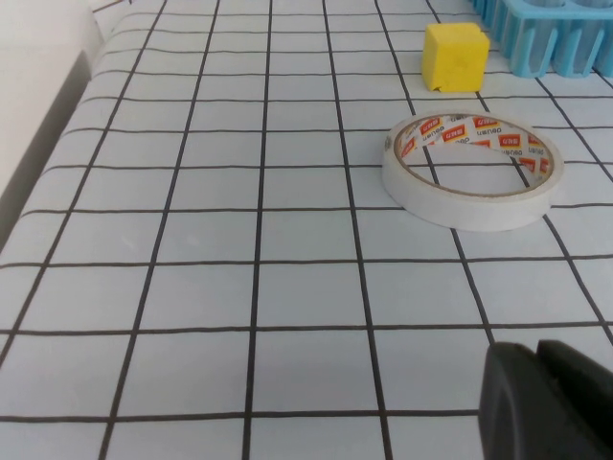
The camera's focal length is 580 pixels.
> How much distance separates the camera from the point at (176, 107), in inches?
16.1 inches
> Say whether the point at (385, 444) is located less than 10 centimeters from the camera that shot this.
no
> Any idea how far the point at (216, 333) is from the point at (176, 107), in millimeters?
214 millimeters
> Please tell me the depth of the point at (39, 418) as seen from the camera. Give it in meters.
0.218 meters
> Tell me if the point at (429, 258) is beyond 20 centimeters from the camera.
yes
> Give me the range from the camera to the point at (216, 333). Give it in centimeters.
24.9 centimeters
